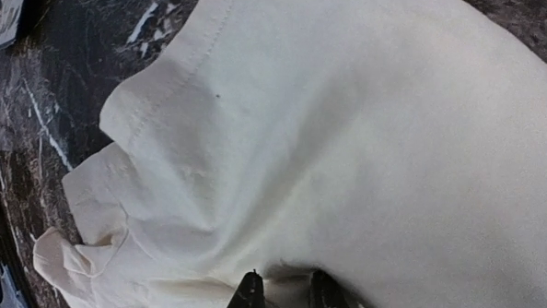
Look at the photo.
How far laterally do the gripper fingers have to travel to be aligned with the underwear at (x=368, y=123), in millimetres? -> right 23
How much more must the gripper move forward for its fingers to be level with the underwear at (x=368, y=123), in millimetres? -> 18
